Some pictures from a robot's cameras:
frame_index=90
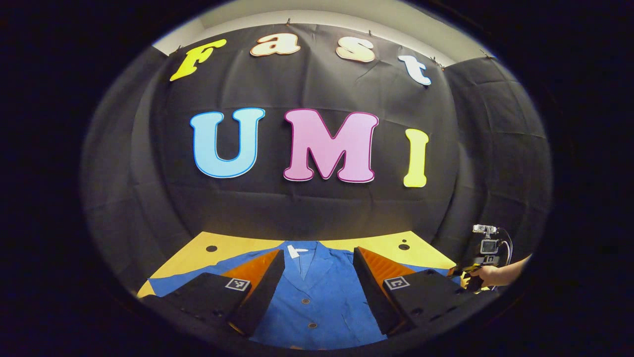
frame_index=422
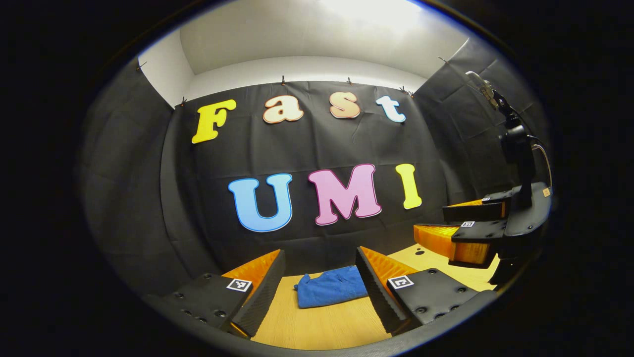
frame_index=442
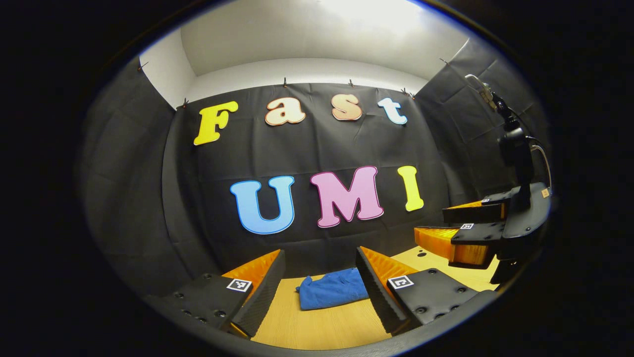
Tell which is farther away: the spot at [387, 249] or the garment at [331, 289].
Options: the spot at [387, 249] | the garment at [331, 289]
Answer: the spot at [387, 249]
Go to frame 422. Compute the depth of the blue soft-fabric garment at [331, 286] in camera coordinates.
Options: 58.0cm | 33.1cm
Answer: 58.0cm
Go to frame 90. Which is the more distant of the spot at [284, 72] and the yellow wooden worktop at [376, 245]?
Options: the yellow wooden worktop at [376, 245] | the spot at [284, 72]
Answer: the yellow wooden worktop at [376, 245]
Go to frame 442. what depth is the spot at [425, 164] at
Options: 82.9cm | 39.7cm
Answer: 82.9cm
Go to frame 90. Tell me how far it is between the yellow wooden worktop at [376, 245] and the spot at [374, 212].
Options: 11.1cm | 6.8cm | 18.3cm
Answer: 18.3cm
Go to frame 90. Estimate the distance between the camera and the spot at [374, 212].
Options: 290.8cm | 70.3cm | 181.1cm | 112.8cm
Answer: 70.3cm
